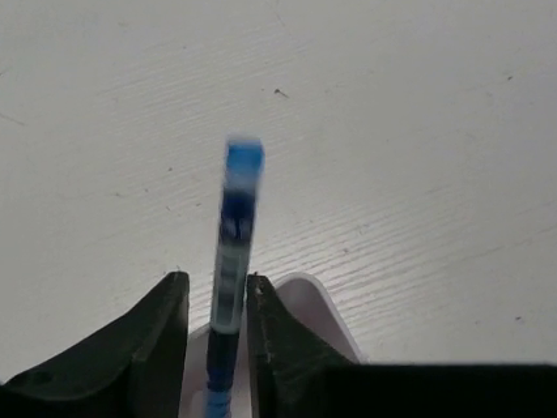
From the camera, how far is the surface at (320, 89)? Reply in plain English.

34.7 cm.

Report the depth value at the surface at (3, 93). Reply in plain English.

Close to 34.3 cm.

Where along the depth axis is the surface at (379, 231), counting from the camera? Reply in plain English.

The camera is 31.4 cm from the surface at (379, 231).

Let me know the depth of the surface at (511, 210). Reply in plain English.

The surface at (511, 210) sits about 32.0 cm away.

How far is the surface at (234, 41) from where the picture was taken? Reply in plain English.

The surface at (234, 41) sits about 36.0 cm away.

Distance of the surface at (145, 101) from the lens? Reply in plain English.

The surface at (145, 101) sits about 34.2 cm away.

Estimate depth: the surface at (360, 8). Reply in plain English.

Close to 37.1 cm.

